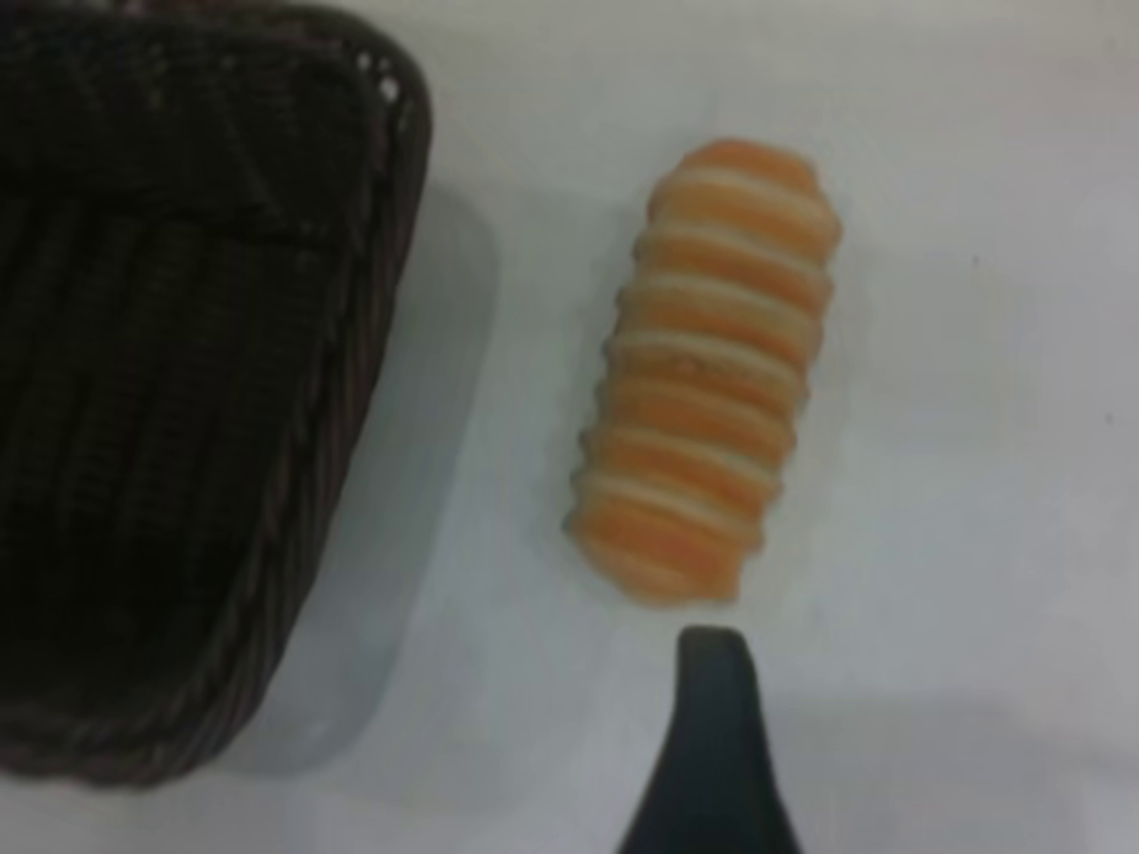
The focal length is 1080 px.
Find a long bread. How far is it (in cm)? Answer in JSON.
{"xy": [712, 367], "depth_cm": 31.6}
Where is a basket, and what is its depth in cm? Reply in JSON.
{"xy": [339, 461], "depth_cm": 26.9}
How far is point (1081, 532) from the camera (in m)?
0.33
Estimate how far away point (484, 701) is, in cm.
32.9
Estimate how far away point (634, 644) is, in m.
0.33
